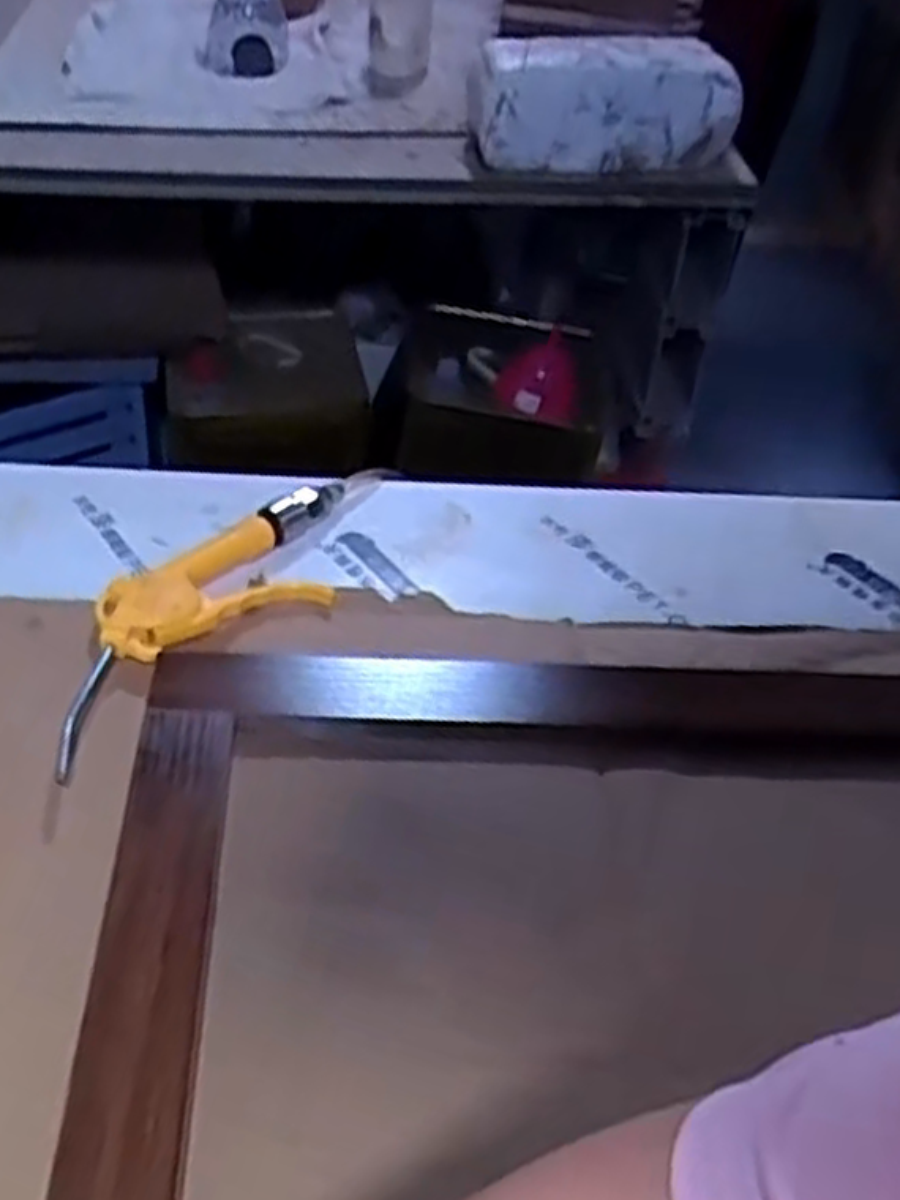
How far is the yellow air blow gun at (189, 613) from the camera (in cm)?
66.1
